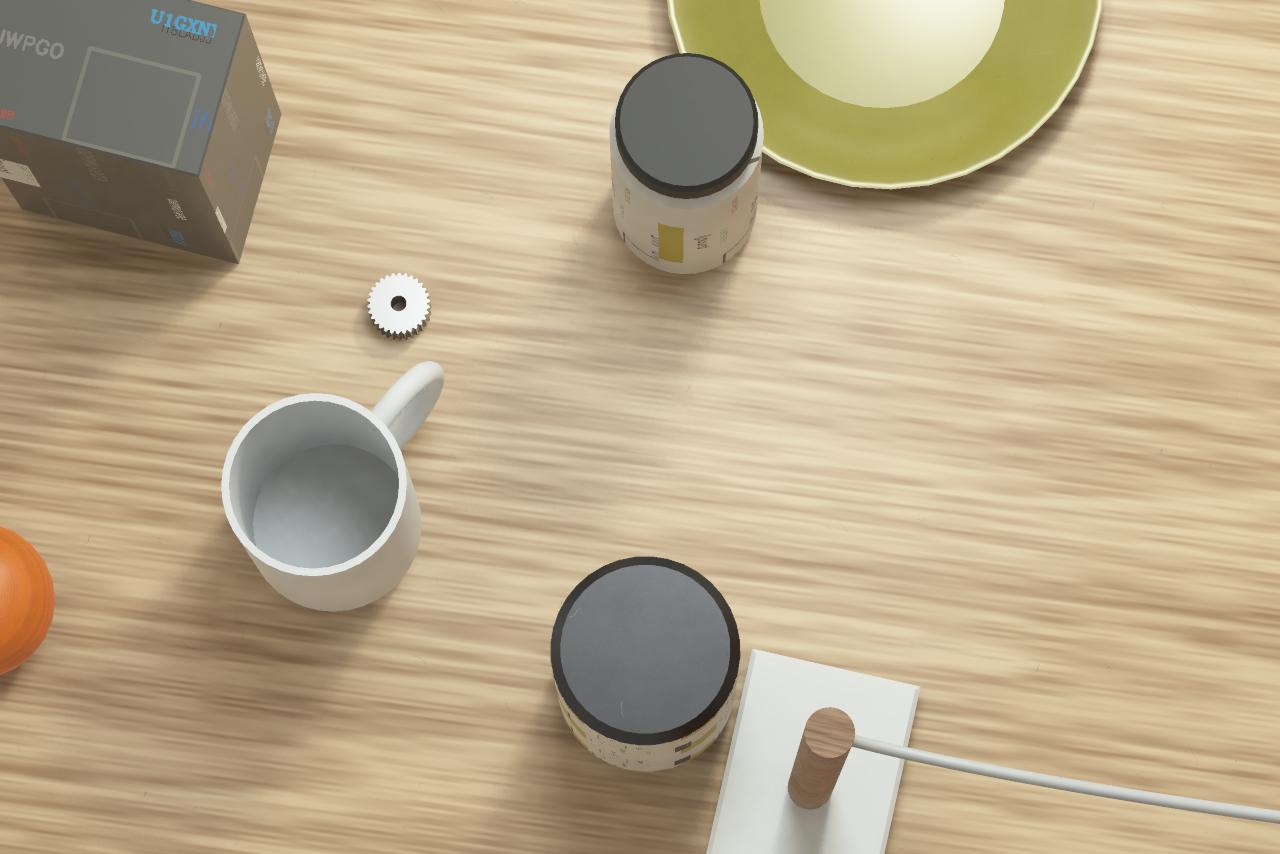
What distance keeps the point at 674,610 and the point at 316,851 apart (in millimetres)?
202

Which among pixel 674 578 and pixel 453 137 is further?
pixel 453 137

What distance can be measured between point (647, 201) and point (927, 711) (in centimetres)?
25.0

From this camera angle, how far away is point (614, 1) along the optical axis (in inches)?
68.61

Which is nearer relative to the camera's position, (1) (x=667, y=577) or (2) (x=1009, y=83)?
(1) (x=667, y=577)

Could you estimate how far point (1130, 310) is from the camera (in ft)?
5.632

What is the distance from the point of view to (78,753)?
1.685m

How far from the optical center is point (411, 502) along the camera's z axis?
1636mm

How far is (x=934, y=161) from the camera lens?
67.31 inches

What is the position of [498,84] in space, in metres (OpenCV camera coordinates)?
(-0.060, -0.146, 1.736)

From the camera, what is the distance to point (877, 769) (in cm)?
166.7

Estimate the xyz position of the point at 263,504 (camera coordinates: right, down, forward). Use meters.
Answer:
(-0.157, 0.032, 1.699)

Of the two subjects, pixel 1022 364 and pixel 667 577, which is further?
pixel 1022 364

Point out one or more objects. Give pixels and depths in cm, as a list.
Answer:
- mug (330,492): 170.0 cm
- box (136,118): 157.7 cm

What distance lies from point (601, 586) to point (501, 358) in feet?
0.537

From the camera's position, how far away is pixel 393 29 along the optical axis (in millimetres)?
1741

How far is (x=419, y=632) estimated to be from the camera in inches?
66.66

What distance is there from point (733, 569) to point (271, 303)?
0.739ft
